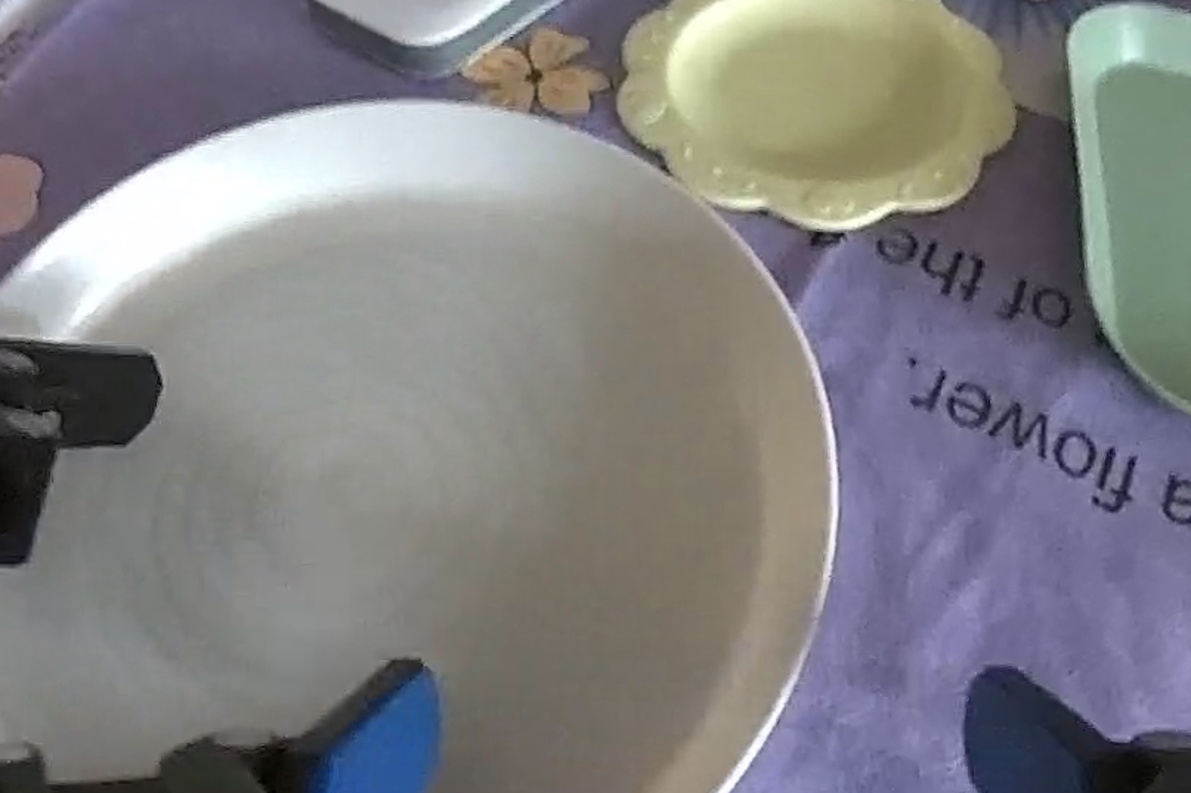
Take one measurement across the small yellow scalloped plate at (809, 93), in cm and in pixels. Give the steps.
Physical size ≈ 9.9 cm
Opposite edges: (624, 52), (1010, 139)
Size in pixels = sqrt((1010 - 624)^2 + (139 - 52)^2) = 396 px
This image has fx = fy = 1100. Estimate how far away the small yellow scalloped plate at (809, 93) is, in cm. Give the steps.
Depth = focal length * physical size / size in pixels = 1100 * 9.9 / 396 = 27.5 cm
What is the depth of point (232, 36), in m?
0.283
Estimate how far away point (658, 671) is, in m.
0.177
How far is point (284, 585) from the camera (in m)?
0.195
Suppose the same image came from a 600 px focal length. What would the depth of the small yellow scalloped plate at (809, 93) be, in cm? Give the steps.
Depth = focal length * physical size / size in pixels = 600 * 9.9 / 396 = 15.0 cm
